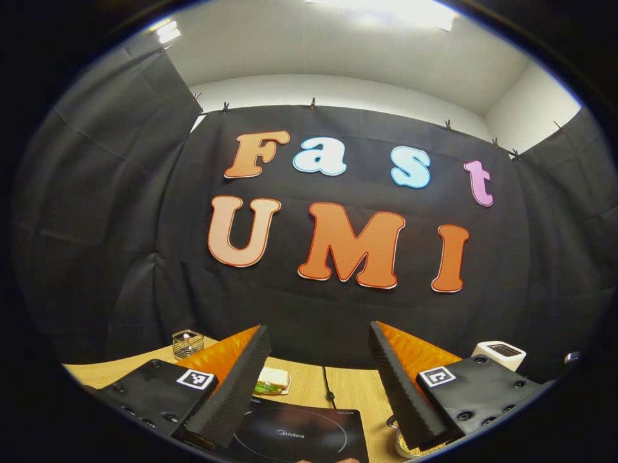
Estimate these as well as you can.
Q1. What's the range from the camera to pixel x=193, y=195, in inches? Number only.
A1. 33.5

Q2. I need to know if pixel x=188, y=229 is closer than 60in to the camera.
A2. Yes

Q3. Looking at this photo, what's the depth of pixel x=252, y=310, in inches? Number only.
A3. 27.3

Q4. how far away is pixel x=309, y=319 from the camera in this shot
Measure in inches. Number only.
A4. 26.0

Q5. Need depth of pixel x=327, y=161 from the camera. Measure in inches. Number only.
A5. 32.1

